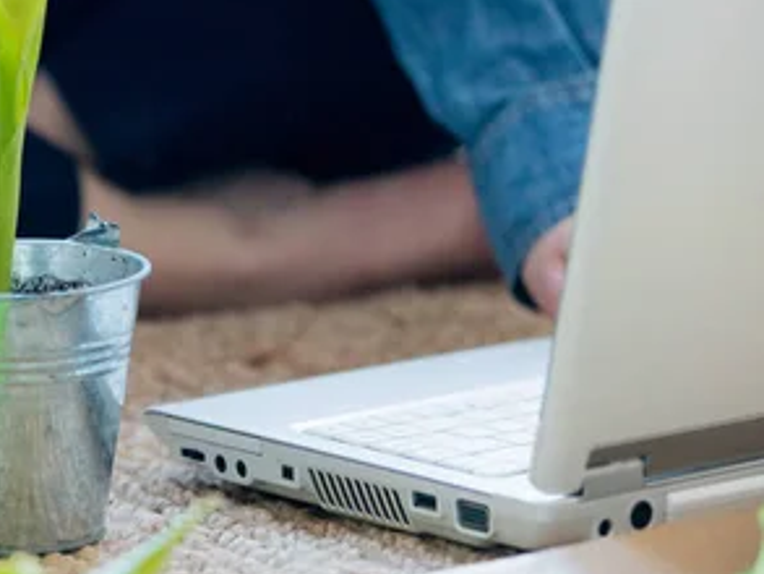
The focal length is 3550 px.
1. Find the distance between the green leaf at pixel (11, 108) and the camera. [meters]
1.22 m
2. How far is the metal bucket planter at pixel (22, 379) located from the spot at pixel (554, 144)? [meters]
0.42 m
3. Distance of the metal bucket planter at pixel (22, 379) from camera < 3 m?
yep
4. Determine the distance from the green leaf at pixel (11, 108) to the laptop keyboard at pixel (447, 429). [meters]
0.28 m
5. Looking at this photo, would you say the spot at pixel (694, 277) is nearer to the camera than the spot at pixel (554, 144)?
yep
